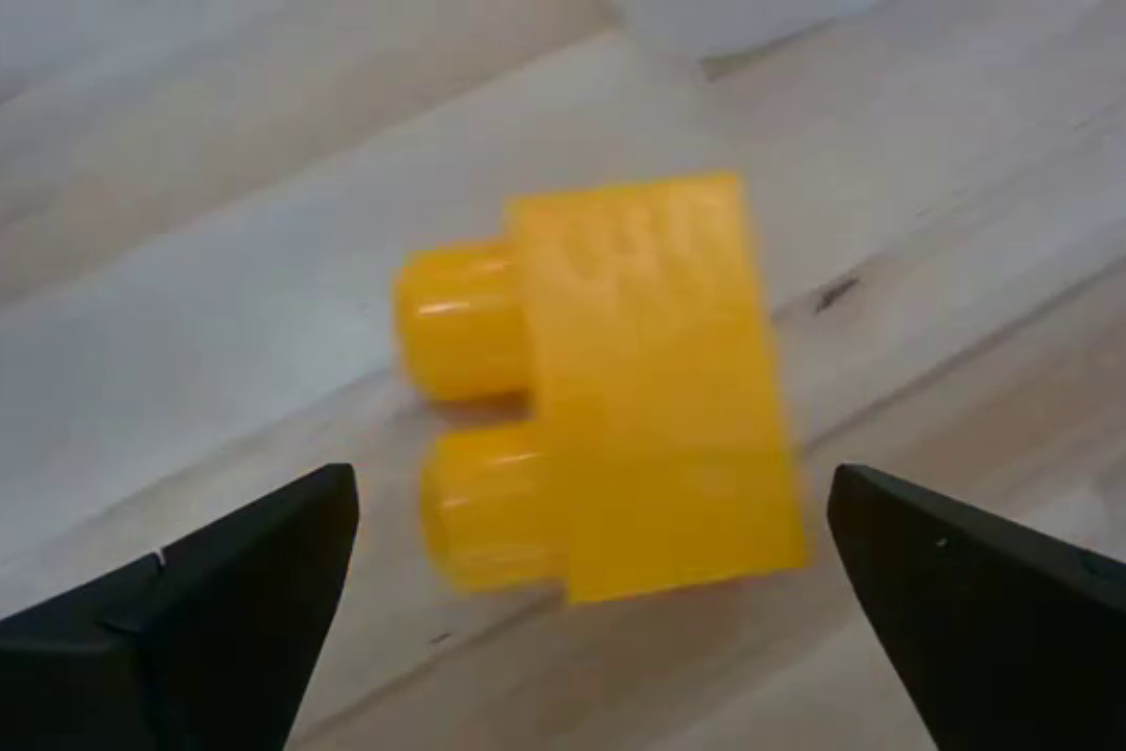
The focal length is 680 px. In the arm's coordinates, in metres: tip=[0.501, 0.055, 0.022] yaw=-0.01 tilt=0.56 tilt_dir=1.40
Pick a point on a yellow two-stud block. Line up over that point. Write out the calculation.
Yellow two-stud block: pixel (626, 497)
Spot straight below the gripper: (602, 499)
Offset right in the picture ≈ 0.002 m
Offset up in the picture ≈ 0.000 m
Picture right, in the arm's axes = (cos(yaw), sin(yaw)) = (cos(-0.01), sin(-0.01)) = (1.000, -0.010)
Picture up, in the arm's axes = (-sin(yaw), cos(yaw)) = (0.010, 1.000)
Move = offset right · picture right + offset up · picture up = 0.002 · (1.000, -0.010) + 0.000 · (0.010, 1.000) = (0.002, 0.000) m
New position = tip + move = (0.501, 0.055) + (0.002, 0.000) = (0.503, 0.055) m
Length of the move = √(0.002² + 0.000²) = 0.002 m
Lined up to begin with (within 0.02 m)? 0.002 < 0.02, so yes
